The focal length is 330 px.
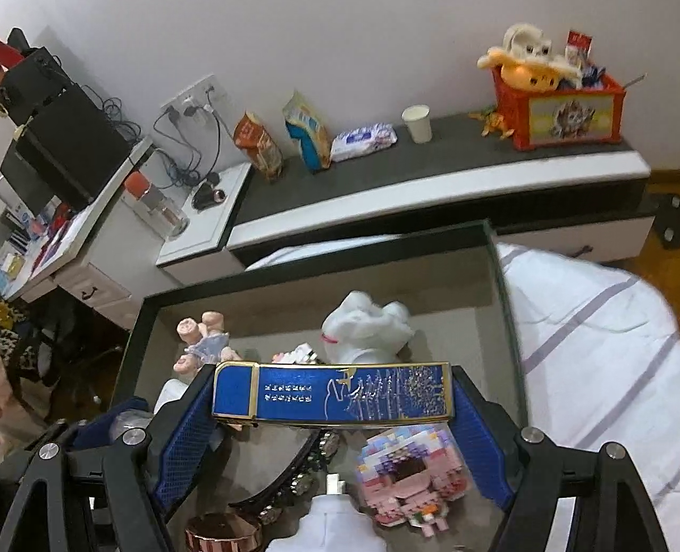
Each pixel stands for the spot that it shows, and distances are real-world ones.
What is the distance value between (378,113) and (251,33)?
0.451 meters

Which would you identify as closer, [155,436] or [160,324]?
[155,436]

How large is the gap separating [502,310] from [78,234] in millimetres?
1005

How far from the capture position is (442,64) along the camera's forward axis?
74.6cm

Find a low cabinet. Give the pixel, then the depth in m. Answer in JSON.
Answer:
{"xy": [443, 176], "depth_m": 0.726}

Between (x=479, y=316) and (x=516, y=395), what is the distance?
0.072 m

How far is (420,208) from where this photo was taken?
0.713 m

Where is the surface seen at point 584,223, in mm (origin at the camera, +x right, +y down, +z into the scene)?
(609, -134, 645)

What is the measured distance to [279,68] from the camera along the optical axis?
80.6 centimetres

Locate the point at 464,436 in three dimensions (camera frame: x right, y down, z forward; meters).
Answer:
(0.038, 0.049, 0.087)

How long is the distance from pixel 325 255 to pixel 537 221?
0.704m

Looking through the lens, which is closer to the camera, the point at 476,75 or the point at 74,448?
the point at 74,448

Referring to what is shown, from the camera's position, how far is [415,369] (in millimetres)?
102

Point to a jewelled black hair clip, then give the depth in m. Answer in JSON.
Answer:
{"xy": [294, 479], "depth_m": 0.166}

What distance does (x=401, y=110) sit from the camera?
2.919ft

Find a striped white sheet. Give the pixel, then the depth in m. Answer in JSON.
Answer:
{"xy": [603, 346], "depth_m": 0.145}

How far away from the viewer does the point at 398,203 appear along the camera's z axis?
73.0 centimetres

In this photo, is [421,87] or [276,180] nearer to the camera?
[421,87]

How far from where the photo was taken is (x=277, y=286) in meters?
0.224

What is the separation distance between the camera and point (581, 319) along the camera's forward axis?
16.1 cm
